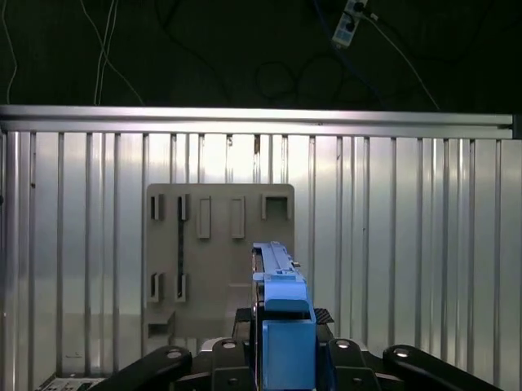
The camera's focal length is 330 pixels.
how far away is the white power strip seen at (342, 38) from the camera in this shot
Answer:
129.4 cm
